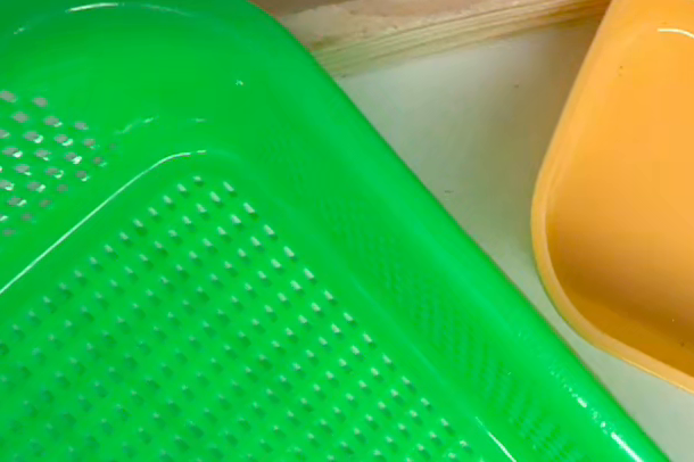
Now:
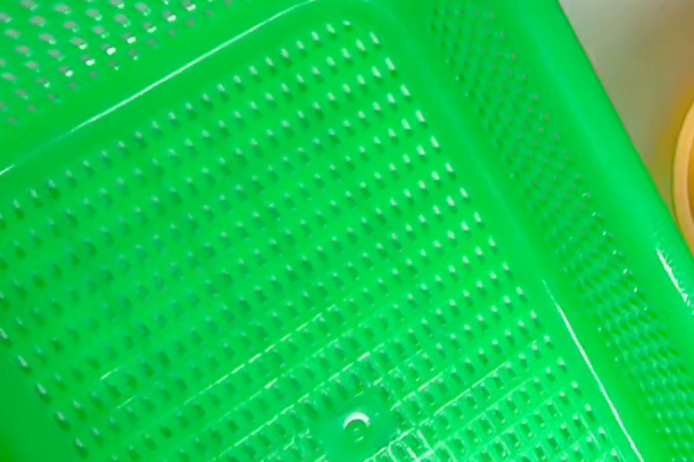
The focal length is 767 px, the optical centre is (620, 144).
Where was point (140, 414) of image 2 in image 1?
out of view
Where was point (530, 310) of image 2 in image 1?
[440, 418]
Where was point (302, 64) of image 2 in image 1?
[157, 230]
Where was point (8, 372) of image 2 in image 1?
out of view
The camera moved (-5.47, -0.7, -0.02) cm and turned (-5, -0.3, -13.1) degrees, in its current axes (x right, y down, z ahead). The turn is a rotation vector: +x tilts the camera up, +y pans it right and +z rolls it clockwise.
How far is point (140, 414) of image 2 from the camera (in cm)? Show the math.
Match in image 1: out of view, so can't triangulate
Depth by eye ≈ 29.0 cm
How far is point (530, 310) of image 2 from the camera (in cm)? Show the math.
Match in image 1: (440, 418)
Lens distortion: small, but non-square pixels can throw off triangulation
Depth by eye ≈ 33.0 cm
